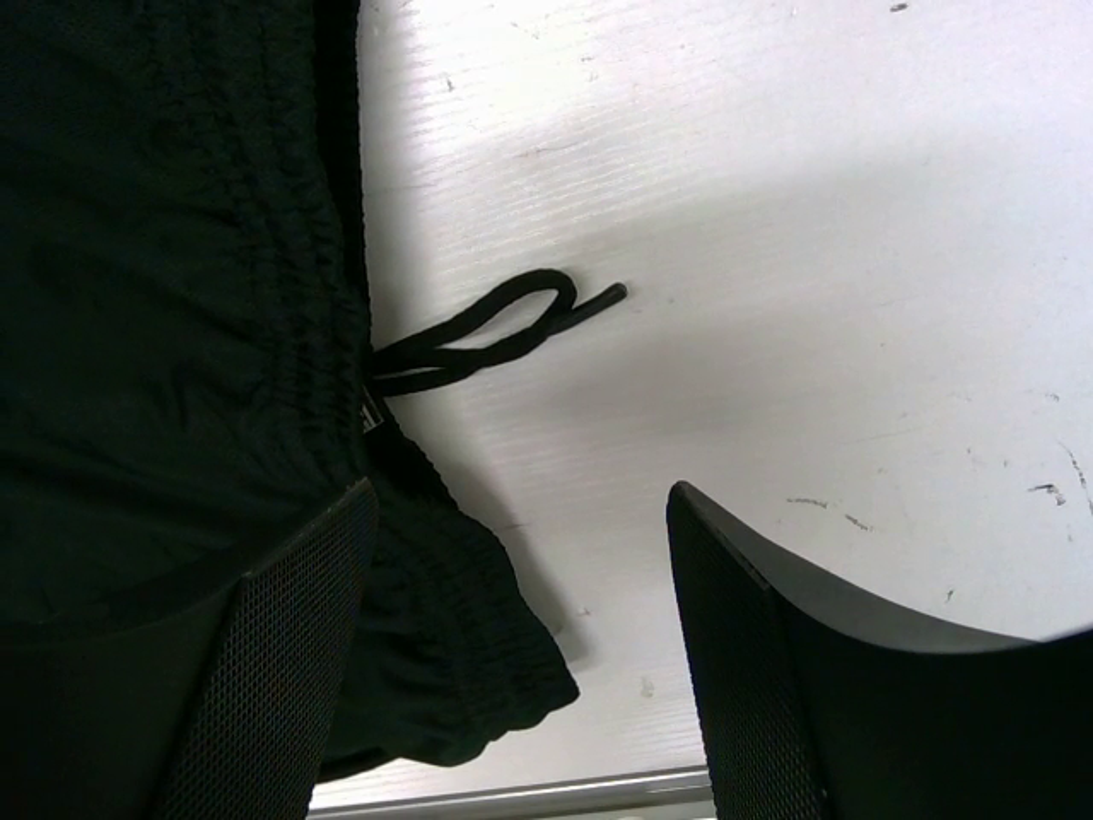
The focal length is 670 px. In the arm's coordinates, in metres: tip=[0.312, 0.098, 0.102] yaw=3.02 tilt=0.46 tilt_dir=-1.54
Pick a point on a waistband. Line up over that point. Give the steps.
Waistband: pixel (304, 340)
Going straight down, the gripper lands at: (550, 356)
Error right in the picture ≈ -0.076 m
Error up in the picture ≈ 0.012 m
Picture right, in the arm's axes = (cos(yaw), sin(yaw)) = (cos(3.02), sin(3.02)) = (-0.993, 0.121)
Picture up, in the arm's axes = (-sin(yaw), cos(yaw)) = (-0.121, -0.993)
Move = error right · picture right + error up · picture up = -0.076 · (-0.993, 0.121) + 0.012 · (-0.121, -0.993) = (0.074, -0.021) m
Target = tip + move = (0.312, 0.098) + (0.074, -0.021) = (0.386, 0.077) m
Distance to move = √(0.074² + (-0.021)²) = 0.077 m
Lined up before moving (within 0.02 m)? 0.077 ≥ 0.02, so no
